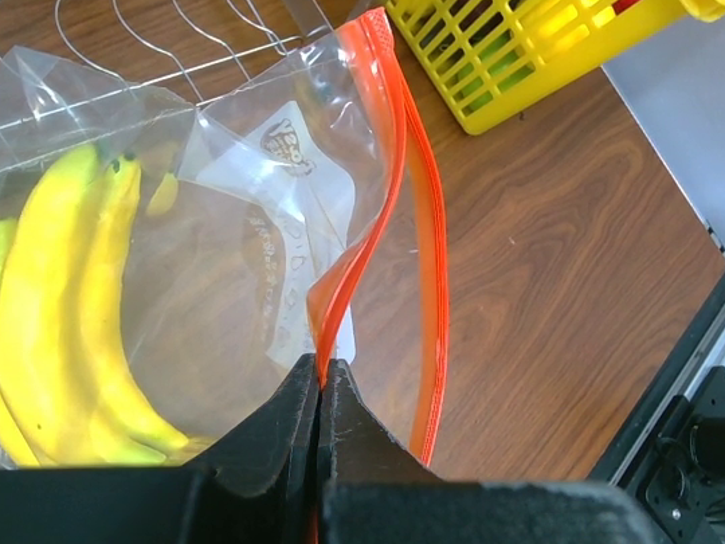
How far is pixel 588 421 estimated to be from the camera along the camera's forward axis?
19.05 inches

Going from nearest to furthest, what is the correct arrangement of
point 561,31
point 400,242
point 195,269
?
point 195,269 → point 561,31 → point 400,242

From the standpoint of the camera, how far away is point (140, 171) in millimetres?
281

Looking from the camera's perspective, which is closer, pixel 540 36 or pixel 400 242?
pixel 540 36

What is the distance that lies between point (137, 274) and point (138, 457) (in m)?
0.097

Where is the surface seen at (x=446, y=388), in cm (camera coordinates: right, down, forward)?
(6.8, 9.5, 42.4)

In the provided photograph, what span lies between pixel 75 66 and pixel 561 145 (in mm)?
459

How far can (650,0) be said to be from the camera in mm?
311

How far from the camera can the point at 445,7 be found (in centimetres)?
42.7

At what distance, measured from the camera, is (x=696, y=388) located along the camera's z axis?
555mm

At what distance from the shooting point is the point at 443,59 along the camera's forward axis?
457 millimetres

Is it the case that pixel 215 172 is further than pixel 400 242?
No

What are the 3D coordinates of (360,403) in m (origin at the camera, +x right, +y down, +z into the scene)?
(0.000, 0.028, 0.112)

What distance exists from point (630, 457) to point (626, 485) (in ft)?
0.093

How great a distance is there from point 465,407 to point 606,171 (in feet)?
1.088

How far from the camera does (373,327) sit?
408 millimetres

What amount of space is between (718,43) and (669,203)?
0.180 meters

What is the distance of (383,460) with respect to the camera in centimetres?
8.3

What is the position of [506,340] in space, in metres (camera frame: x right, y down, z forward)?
(0.127, 0.061, 0.464)

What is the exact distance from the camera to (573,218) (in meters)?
0.543

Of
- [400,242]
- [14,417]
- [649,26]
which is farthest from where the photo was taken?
[400,242]

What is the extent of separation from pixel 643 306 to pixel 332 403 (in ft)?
1.783

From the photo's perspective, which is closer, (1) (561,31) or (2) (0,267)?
(2) (0,267)
